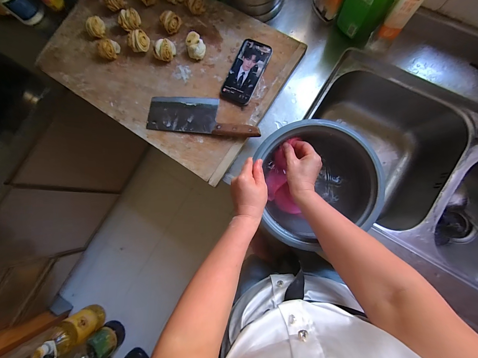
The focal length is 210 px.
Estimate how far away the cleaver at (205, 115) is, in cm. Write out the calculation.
Edge pixels: (147, 120), (260, 130)
Physical size across the view ≈ 29.1 cm
Size in the image = √((260 - 147)² + (130 - 120)²) = 113 px
Depth = focal length × physical size / size in the image = 210 × 29.1 / 113 = 54.1 cm
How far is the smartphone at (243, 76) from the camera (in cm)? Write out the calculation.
Edge pixels: (260, 42), (231, 102)
Physical size across the view ≈ 17.0 cm
Size in the image = √((260 - 231)² + (102 - 42)²) = 67 px
Depth = focal length × physical size / size in the image = 210 × 17.0 / 67 = 53.3 cm
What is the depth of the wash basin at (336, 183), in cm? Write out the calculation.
Edge pixels: (317, 119), (317, 252)
Physical size across the view ≈ 28.7 cm
Size in the image = 252 - 119 = 133 px
Depth = focal length × physical size / size in the image = 210 × 28.7 / 133 = 45.3 cm
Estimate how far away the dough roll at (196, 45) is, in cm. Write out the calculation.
Edge pixels: (192, 31), (199, 60)
Physical size across the view ≈ 8.0 cm
Size in the image = √((199 - 192)² + (60 - 31)²) = 30 px
Depth = focal length × physical size / size in the image = 210 × 8.0 / 30 = 56.0 cm
